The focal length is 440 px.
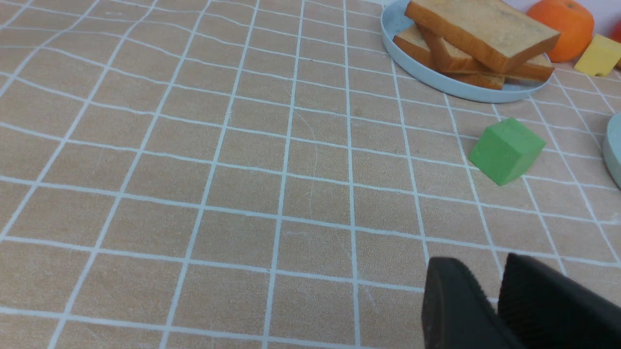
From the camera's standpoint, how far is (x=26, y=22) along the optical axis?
0.377m

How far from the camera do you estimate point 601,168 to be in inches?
15.00

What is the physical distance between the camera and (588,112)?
0.448 metres

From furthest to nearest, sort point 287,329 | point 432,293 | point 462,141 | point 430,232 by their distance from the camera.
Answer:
point 462,141, point 430,232, point 287,329, point 432,293

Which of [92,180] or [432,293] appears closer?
[432,293]

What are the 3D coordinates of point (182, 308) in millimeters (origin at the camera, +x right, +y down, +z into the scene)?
(-67, 66, 225)

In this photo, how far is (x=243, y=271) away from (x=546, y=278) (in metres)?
0.174

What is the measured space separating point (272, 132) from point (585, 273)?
0.237m

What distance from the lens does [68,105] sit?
0.314m

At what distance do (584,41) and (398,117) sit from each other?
0.271 metres

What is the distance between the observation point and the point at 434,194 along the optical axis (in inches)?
12.47

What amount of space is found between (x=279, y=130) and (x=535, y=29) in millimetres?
276

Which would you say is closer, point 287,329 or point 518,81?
point 287,329

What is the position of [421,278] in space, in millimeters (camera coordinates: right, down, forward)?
(63, 59, 259)

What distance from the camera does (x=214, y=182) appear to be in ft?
0.949

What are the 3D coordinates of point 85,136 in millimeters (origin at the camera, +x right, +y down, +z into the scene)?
(-154, -29, 297)

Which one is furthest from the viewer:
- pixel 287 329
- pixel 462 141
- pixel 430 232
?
pixel 462 141

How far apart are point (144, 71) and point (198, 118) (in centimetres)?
7.1

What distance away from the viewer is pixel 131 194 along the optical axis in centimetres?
27.0

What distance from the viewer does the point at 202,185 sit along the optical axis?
28.6 cm

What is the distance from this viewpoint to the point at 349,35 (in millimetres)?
472

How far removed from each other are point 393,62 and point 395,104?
7.3cm
